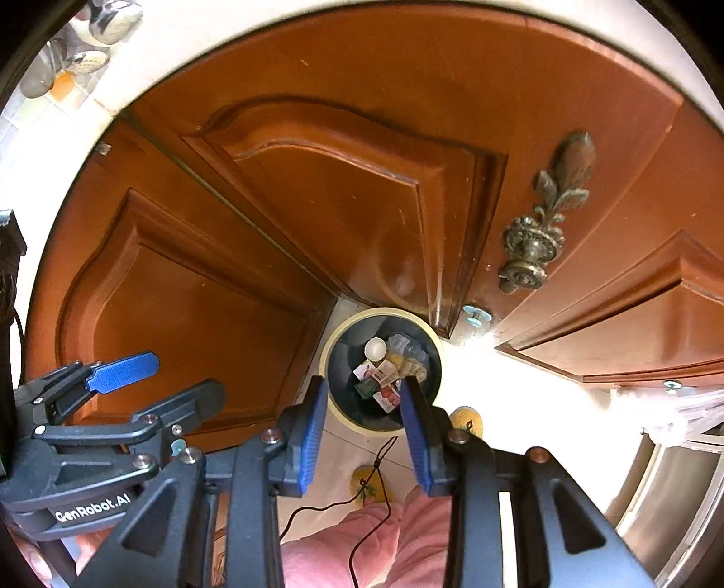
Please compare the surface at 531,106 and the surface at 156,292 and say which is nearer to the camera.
the surface at 531,106

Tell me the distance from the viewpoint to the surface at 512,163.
0.091 m

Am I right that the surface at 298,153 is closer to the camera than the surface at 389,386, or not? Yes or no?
yes

